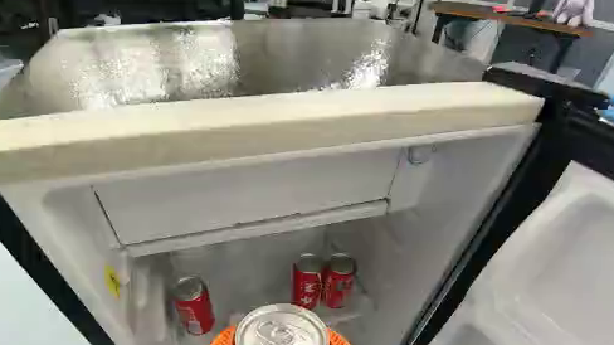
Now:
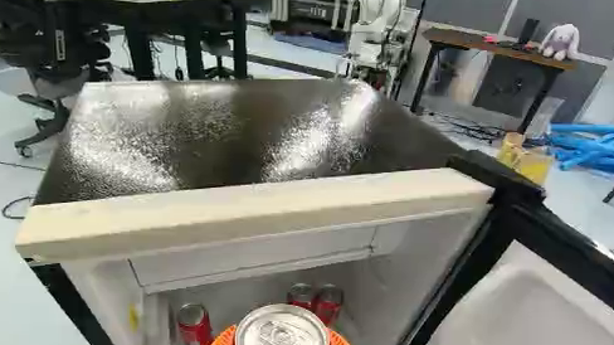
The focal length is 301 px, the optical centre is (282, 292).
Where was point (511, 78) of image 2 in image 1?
[523, 49]
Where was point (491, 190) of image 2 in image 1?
[539, 102]
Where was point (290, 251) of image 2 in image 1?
[294, 202]
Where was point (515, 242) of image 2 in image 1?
[572, 164]
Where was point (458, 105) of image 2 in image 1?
hidden
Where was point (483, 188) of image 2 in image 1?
[530, 99]
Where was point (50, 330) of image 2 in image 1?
[52, 322]
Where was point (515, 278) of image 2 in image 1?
[572, 209]
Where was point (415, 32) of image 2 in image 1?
[420, 7]
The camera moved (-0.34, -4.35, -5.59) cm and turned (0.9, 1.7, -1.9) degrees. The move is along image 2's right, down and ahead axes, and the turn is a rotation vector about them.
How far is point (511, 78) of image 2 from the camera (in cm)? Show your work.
Match in image 1: (523, 49)
Lens distortion: too large to triangulate
Depth ≈ 236.1 cm
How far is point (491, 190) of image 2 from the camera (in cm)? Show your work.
Match in image 1: (539, 102)
Lens distortion: too large to triangulate
Depth ≈ 31.1 cm
